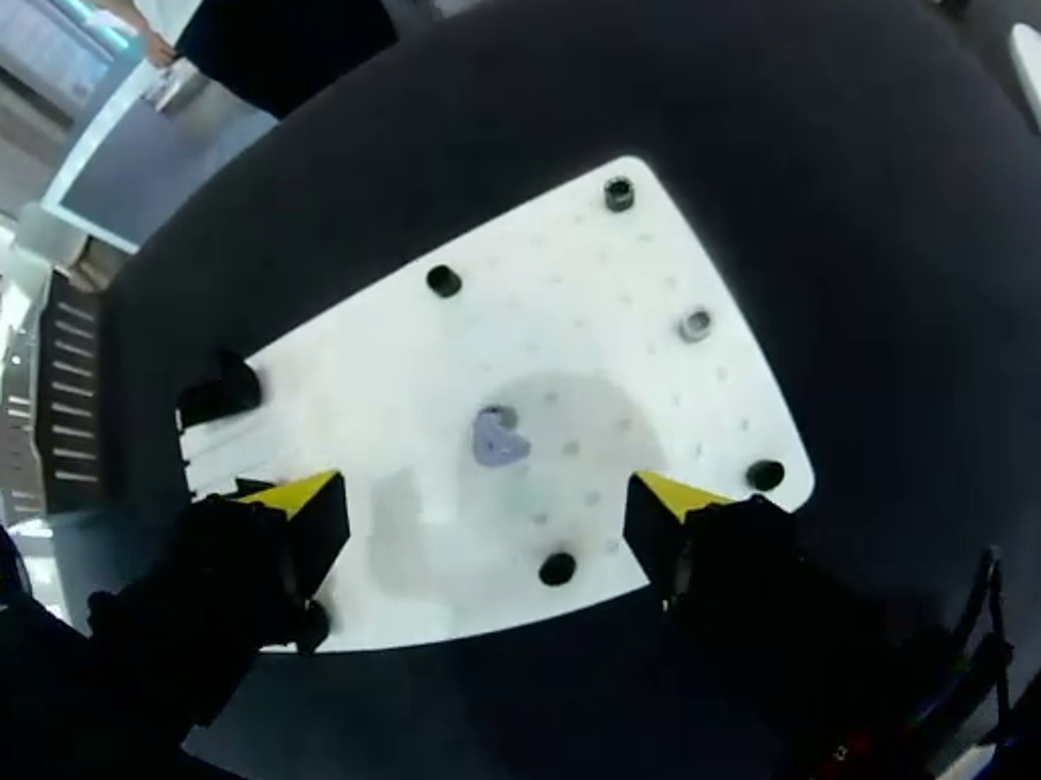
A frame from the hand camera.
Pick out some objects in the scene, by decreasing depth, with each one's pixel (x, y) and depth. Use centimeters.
1. black cylindrical cap: [441, 279]; 17.2 cm
2. white perforated board: [486, 409]; 15.8 cm
3. black cylindrical cap: [558, 568]; 13.3 cm
4. black cylindrical cap: [763, 475]; 12.1 cm

